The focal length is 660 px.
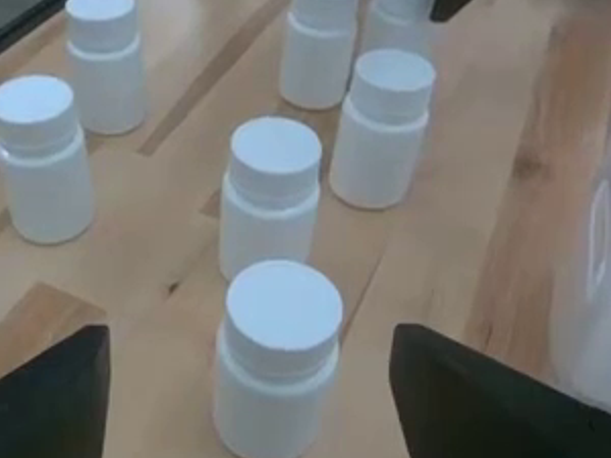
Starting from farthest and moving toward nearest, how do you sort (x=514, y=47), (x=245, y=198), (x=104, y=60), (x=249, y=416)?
(x=514, y=47) → (x=104, y=60) → (x=245, y=198) → (x=249, y=416)

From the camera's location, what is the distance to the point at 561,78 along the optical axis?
18.04 inches

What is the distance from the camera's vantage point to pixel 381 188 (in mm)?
335

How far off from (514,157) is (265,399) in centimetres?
23.9

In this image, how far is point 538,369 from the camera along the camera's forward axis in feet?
0.948

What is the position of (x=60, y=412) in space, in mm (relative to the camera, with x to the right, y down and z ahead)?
(-29, 22, 74)

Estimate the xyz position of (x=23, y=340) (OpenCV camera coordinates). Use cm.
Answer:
(-11.7, 4.7, 26.0)

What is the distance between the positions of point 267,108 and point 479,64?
0.500ft

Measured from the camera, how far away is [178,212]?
1.071 feet

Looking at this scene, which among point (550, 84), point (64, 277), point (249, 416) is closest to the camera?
point (249, 416)

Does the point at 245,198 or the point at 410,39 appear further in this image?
the point at 410,39

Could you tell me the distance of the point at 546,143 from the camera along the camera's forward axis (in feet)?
1.326

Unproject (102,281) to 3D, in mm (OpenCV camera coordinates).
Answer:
(-91, 24, 288)

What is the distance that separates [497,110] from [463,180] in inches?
2.92

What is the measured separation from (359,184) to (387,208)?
2.3cm

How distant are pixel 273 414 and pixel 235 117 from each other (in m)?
0.215

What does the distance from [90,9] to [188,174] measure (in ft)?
0.318

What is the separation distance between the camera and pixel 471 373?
89 millimetres

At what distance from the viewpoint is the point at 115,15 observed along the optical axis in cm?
32.0

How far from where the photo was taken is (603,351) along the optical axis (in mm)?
249

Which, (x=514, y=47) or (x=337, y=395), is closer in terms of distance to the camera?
(x=337, y=395)

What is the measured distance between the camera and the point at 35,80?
0.894ft

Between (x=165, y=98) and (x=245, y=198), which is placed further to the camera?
(x=165, y=98)
